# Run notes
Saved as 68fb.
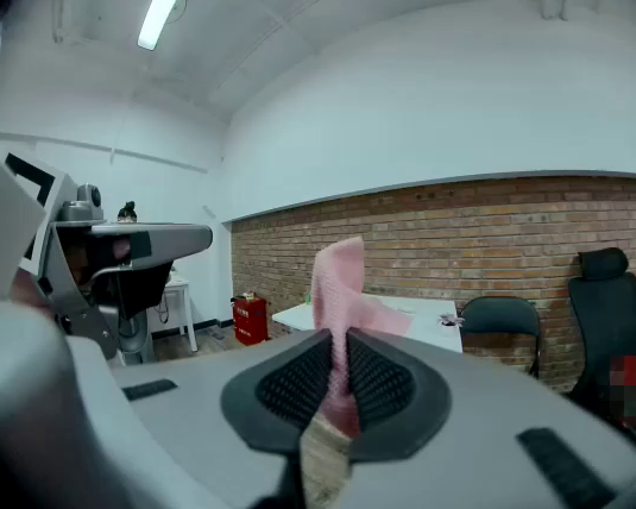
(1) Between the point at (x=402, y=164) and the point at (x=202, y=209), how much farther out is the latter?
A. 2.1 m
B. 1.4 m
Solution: B. 1.4 m
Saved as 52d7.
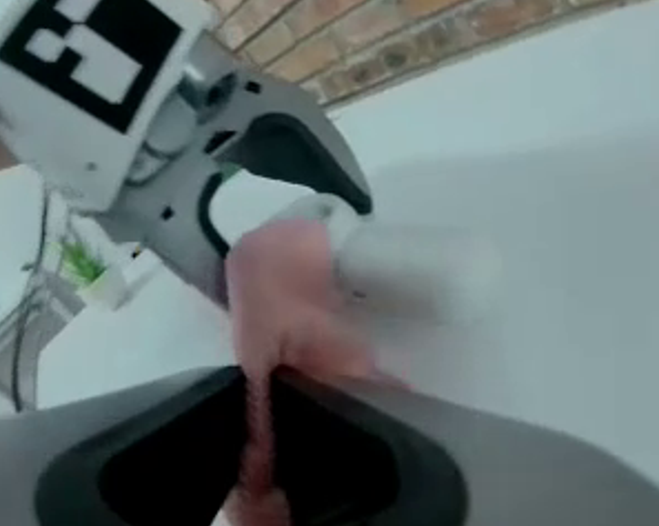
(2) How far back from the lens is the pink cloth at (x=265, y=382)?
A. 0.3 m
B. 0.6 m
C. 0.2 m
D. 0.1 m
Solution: D. 0.1 m
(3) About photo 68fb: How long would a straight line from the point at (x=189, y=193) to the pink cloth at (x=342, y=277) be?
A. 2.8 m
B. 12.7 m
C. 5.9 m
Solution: A. 2.8 m
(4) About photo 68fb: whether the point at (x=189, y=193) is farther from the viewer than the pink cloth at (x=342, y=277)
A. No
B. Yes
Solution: B. Yes
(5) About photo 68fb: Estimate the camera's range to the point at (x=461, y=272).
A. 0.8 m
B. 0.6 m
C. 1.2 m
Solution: A. 0.8 m
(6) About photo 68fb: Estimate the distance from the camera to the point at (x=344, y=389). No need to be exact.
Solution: 0.1 m
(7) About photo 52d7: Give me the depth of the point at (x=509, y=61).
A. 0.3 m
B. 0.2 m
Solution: A. 0.3 m
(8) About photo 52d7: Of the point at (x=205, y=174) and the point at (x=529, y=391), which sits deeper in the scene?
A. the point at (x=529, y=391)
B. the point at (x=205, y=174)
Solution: B. the point at (x=205, y=174)
